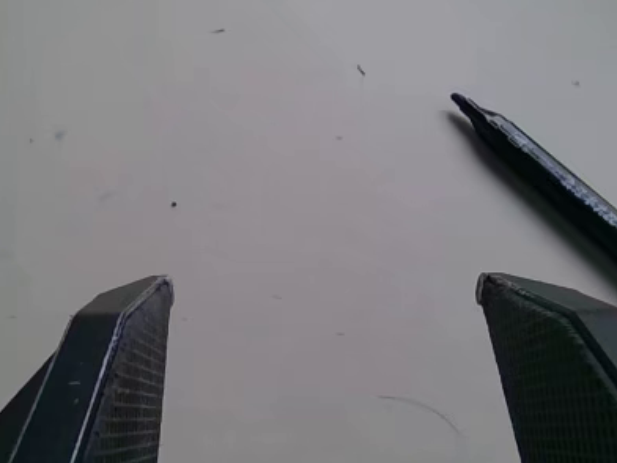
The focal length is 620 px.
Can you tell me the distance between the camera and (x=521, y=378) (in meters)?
0.090

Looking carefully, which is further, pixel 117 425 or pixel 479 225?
pixel 479 225

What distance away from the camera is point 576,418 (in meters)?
0.074

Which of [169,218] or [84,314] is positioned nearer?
[84,314]

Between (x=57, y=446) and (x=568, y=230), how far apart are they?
185 mm

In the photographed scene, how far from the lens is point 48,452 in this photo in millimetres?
57

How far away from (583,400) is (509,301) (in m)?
0.024

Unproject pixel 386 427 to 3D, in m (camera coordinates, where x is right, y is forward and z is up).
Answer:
(0.019, 0.153, -0.048)

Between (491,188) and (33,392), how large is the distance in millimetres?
182

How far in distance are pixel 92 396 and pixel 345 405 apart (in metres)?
0.104

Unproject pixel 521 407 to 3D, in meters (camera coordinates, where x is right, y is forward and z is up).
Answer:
(0.030, 0.090, -0.025)

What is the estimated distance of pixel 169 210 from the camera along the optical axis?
21.0cm

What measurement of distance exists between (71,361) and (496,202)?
6.83 inches

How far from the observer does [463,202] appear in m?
0.215

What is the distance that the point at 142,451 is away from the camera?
0.245 ft

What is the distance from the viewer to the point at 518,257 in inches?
7.94

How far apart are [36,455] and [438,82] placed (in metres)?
0.221

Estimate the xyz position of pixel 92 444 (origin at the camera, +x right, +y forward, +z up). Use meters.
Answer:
(-0.021, 0.059, -0.021)

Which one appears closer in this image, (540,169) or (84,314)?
(84,314)

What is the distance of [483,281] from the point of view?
0.107 m

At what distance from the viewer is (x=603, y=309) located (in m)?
0.079
